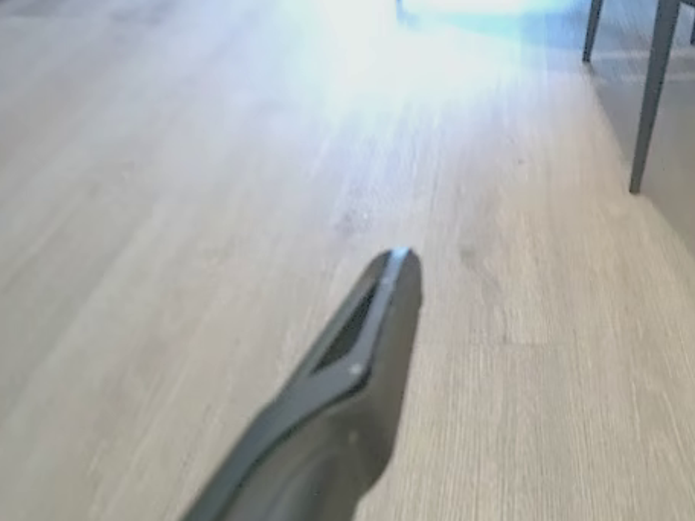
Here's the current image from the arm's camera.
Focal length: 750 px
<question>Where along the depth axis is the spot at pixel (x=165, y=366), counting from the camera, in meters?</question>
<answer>0.898 m</answer>
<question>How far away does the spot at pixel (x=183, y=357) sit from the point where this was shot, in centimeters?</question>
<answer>90.5 cm</answer>
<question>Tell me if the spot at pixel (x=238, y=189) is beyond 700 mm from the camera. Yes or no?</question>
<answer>yes</answer>
